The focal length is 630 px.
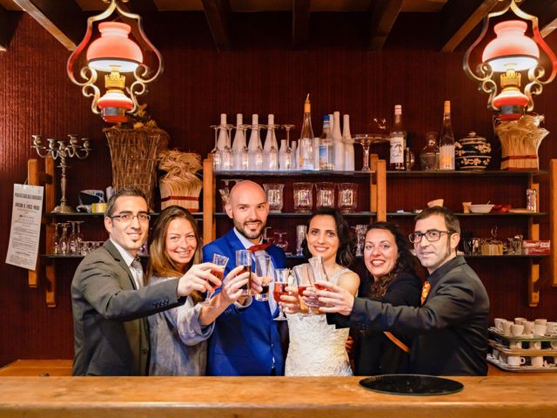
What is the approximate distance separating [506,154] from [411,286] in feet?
7.28

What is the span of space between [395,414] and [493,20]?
3.88 meters

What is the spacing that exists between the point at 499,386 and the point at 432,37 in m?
3.52

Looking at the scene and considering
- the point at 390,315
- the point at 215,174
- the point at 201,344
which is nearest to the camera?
the point at 390,315

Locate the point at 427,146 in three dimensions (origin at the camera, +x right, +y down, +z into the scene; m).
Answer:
(1.15, -0.48, 4.80)

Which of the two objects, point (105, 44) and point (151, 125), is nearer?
point (105, 44)

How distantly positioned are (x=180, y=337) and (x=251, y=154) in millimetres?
1993

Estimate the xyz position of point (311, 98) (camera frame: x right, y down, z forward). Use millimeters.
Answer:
(259, -873, 4957)

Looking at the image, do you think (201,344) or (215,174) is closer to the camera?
(201,344)

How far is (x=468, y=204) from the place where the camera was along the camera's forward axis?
471 centimetres

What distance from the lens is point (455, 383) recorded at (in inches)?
82.7

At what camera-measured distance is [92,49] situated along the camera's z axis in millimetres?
3117

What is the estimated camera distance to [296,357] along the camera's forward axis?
10.3 feet

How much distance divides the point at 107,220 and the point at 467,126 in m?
3.13

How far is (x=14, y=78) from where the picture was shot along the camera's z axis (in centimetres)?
501

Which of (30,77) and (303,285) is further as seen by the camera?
(30,77)

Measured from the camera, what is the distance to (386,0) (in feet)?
13.6

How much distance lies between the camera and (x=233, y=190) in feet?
11.8

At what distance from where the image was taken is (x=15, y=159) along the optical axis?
501 cm

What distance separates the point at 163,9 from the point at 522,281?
3.55 metres

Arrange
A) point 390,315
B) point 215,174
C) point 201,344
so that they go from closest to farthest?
point 390,315, point 201,344, point 215,174

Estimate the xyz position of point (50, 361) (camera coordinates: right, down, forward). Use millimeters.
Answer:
(-1772, 1185, 4852)

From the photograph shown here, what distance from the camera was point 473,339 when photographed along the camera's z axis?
8.55 feet
